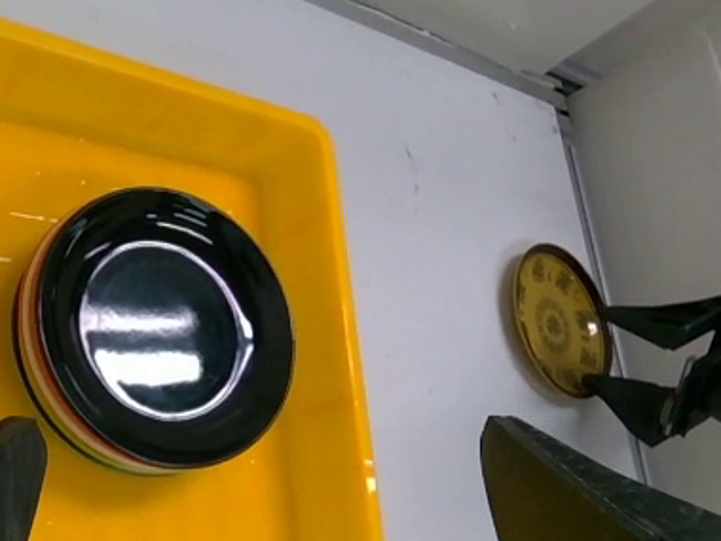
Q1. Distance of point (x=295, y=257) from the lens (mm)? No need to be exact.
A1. 486

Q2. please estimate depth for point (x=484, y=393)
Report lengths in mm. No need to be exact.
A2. 623

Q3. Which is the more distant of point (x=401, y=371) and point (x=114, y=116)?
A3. point (x=401, y=371)

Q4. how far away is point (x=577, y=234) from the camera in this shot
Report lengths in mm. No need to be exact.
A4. 815

